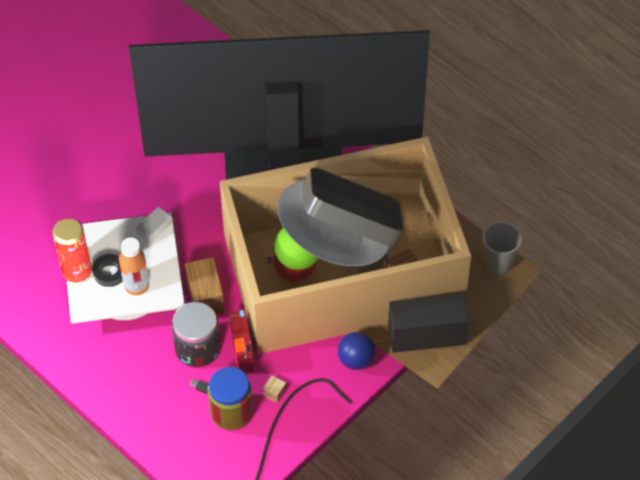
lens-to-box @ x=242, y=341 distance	3.18 meters
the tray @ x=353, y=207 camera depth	3.22 meters
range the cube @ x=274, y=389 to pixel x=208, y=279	0.24 meters
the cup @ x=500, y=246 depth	3.34 meters
